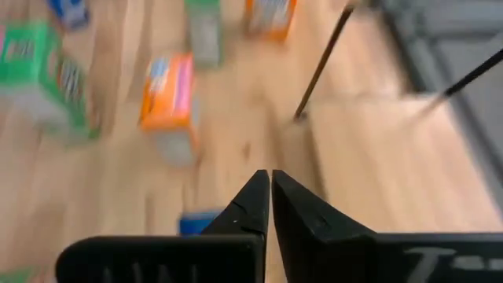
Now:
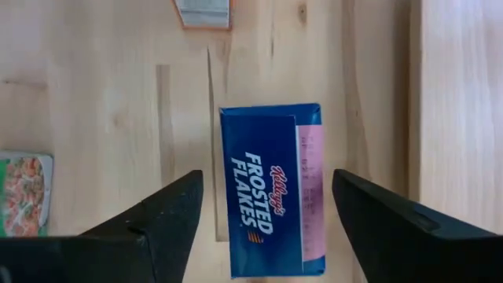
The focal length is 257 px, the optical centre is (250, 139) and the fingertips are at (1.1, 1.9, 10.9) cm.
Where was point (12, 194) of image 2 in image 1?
out of view
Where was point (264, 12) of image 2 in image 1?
[220, 155]
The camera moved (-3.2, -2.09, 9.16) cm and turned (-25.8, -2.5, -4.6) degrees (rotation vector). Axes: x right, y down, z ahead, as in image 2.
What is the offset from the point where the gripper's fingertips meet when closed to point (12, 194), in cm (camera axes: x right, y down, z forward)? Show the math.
Match in image 1: out of view, so can't triangulate
Estimated depth ≈ 17.2 cm
Right of the camera ≈ -16.2 cm
Down from the camera ≈ 3.8 cm
From the fingertips = (right, down, depth) − fingertips = (-16.2, 3.8, 17.2) − (1.1, 1.9, 10.9) = (-17.3, 1.9, 6.3) cm
Is that point where the fingertips would close? no
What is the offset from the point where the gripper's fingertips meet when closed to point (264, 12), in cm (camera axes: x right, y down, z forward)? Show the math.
Match in image 1: (220, 155)
Lens distortion: small
Without the rotation = (220, 155) rotated by (25.8, 2.5, 4.6) degrees = (233, 32)
Parallax in x = 233 − 264 = -31 px
Pixels from centre = 233 − 250 = -17 px
Depth = (focal length × move right − pixels from centre × move ahead) ÷ parallax = (257 × (-3.2) − (-17) × 9.16) ÷ (-31) = (-822.4 − (-155.72)) ÷ (-31) = -666.68 ÷ (-31) = 21.5 cm
Right of the camera = (x − centre x) × depth ÷ focal length = (264 − 250) × 21.5 ÷ 257 = 1.2 cm
Down from the camera = (y − centre y) × depth ÷ focal length = (12 − 139) × 21.5 ÷ 257 = -10.6 cm
From the fingertips = (right, down, depth) − fingertips = (1.2, -10.6, 21.5) − (1.1, 1.9, 10.9) = (0.1, -12.5, 10.6) cm
Is that point where the fingertips would close? no
